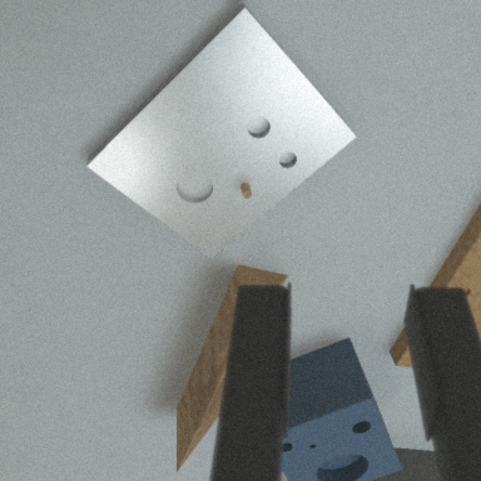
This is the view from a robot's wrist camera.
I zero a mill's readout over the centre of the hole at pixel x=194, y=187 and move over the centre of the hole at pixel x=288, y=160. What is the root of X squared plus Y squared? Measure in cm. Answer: 4.9
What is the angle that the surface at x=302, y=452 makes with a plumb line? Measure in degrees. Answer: 90
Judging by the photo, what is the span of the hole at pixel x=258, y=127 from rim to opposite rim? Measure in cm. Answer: 1.1
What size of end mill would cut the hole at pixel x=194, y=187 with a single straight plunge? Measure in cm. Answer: 1.8
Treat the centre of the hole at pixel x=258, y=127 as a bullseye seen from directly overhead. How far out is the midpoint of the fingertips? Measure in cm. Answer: 2.3
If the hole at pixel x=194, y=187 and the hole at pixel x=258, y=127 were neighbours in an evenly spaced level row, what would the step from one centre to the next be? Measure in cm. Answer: 4.5
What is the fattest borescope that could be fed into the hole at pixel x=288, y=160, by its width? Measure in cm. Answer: 0.9
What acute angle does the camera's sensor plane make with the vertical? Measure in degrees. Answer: 55
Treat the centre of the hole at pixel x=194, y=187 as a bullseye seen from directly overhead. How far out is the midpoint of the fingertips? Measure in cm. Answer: 6.2
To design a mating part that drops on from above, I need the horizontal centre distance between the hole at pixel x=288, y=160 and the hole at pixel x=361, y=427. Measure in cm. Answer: 17.6
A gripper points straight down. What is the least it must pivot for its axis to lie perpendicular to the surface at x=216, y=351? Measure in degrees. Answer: 90
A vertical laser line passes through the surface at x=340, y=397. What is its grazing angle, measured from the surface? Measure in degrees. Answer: 0
